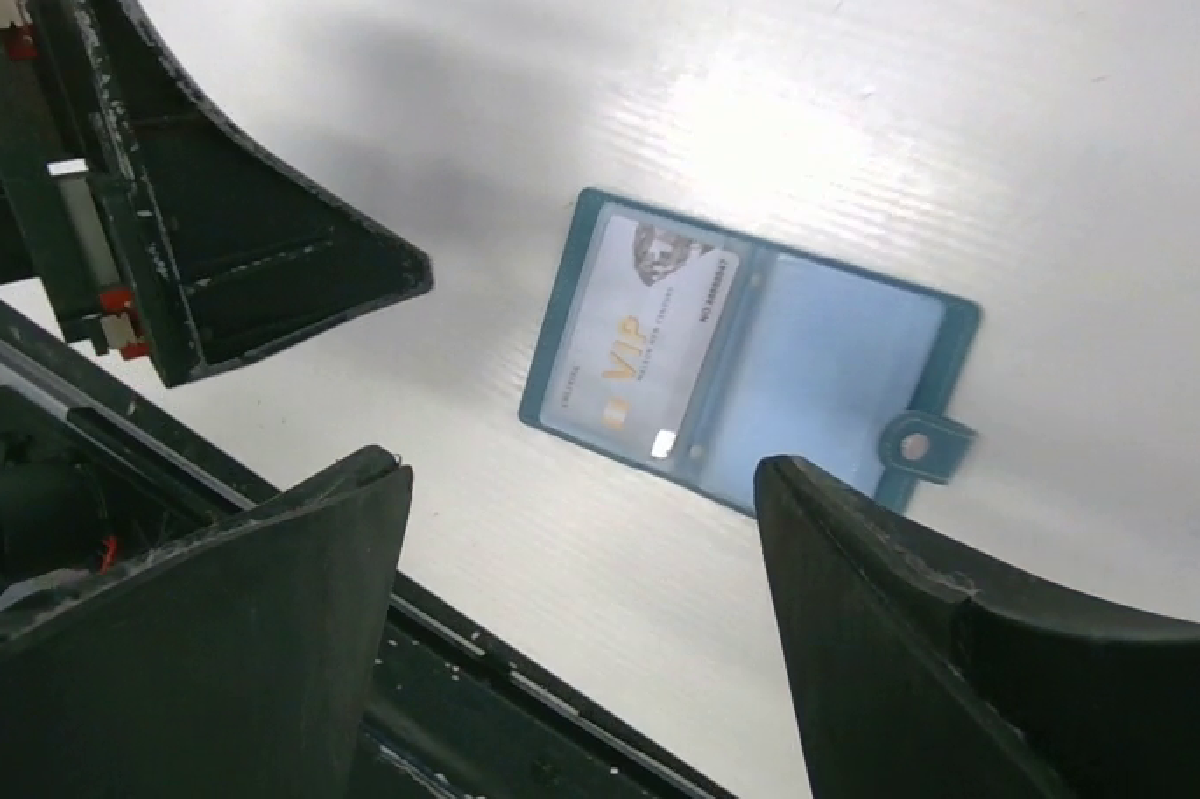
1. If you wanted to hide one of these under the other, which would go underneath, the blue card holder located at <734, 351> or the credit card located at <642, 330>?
the credit card
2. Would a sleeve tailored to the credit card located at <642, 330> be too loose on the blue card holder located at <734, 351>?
no
